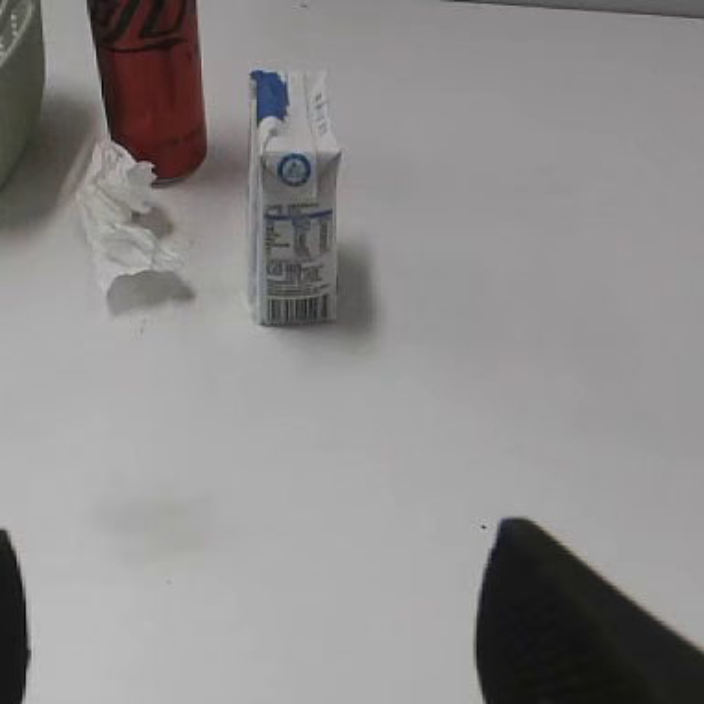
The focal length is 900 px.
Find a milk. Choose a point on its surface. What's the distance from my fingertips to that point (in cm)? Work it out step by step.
Where the fingertips would meet: at (257, 600), depth ~ 12.1 cm
Milk: at (292, 202), depth ~ 39.6 cm
Forward = object depth - fingertip depth = 39.6 - 12.1 = 27.5 cm
Right of the fingertips ~ 1.3 cm
Down from the fingertips ~ -11.6 cm
Total distance = sqrt(forward**2 + right**2 + down**2) = sqrt(27.5**2 + 1.3**2 + (-11.6)**2) = 29.9 cm
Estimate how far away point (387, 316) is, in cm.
46.3
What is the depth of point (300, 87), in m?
0.413
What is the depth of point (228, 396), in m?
0.432
